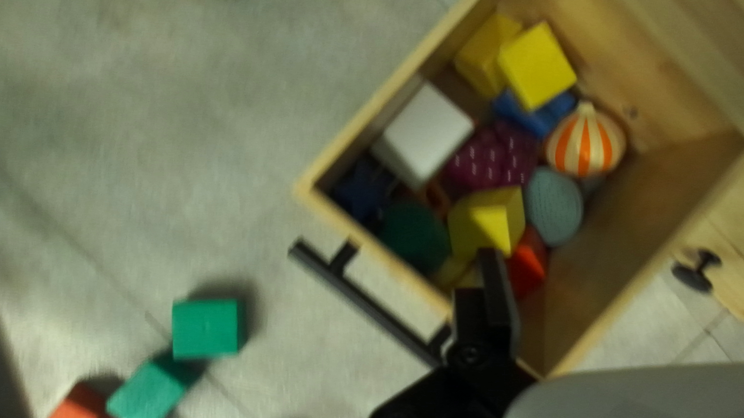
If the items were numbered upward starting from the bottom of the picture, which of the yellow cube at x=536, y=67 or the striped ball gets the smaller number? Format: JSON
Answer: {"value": "the striped ball"}
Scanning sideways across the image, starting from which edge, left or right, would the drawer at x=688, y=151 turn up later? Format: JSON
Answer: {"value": "left"}
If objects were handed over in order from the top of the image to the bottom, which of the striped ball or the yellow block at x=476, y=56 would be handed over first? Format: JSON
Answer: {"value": "the yellow block"}
